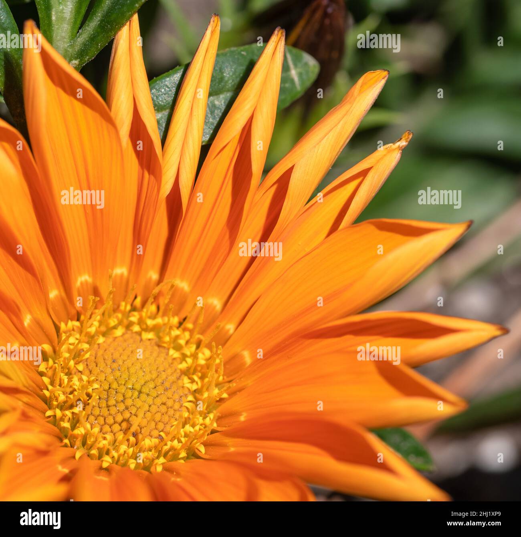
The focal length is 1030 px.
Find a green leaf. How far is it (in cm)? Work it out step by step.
Location: (232, 84)
Edges: (155, 103), (318, 63)
Size in pixels = √((318 - 155)² + (103 - 63)²) = 168 px
Physical size ≈ 1.9 cm
Distance = focal length · physical size / size in pixels = 1030 · 1.9 / 168 = 11.6 cm
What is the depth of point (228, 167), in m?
0.114
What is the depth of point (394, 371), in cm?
10.0
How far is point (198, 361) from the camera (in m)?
0.122
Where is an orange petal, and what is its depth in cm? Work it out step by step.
Location: (135, 151)
Edges: (122, 299), (133, 17)
Size in pixels = √((133 - 122)² + (299 - 17)²) = 282 px
Physical size ≈ 3.0 cm
Distance = focal length · physical size / size in pixels = 1030 · 3.0 / 282 = 11.0 cm
